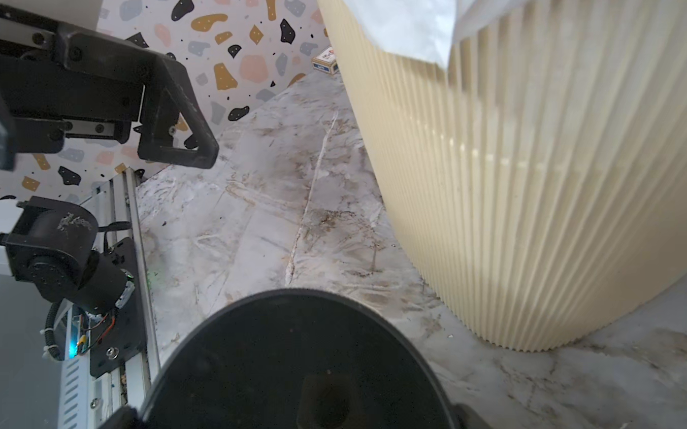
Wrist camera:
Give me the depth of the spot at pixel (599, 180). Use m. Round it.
It's roughly 0.14 m from the lens.
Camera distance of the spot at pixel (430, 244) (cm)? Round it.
The camera is 26 cm from the spot at pixel (430, 244).
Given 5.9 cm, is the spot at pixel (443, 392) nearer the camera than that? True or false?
False
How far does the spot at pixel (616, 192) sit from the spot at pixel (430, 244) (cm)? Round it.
13 cm or so.
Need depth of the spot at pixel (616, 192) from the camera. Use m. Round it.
Depth: 0.14 m.
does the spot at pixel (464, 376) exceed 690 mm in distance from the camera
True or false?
False
